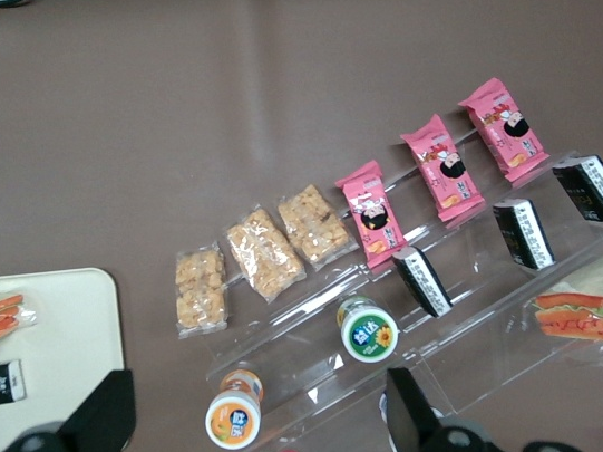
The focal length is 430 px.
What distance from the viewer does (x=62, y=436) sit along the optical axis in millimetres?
101

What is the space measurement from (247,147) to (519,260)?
373mm

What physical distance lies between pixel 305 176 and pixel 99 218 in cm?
30.0

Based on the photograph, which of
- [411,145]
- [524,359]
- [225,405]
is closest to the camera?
[225,405]

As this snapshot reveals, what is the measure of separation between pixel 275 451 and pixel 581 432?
0.425 m

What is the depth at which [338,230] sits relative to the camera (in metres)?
0.547

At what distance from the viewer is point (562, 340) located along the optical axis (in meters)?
0.606

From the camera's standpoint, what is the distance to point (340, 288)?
23.62 inches

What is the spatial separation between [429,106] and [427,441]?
1.870 ft

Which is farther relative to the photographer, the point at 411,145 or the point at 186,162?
the point at 186,162

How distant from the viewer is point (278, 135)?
0.604 m

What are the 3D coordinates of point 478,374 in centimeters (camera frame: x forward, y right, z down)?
(59.8, 24.5, 20.5)

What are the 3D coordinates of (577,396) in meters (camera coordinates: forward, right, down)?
(0.600, 0.383, 0.237)

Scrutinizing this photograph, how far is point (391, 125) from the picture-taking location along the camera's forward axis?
0.603 meters

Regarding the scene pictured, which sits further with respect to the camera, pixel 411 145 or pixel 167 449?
pixel 167 449

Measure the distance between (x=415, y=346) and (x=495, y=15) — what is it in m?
0.476

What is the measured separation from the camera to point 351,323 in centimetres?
44.8

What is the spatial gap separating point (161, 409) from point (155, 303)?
0.497 feet

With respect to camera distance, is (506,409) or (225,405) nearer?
(225,405)

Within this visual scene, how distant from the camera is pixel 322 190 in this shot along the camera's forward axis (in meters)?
0.604

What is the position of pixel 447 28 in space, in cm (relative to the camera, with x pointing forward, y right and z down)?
(60.1, 20.4, -27.7)

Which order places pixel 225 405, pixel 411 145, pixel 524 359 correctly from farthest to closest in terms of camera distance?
pixel 524 359, pixel 411 145, pixel 225 405

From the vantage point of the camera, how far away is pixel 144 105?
0.605m
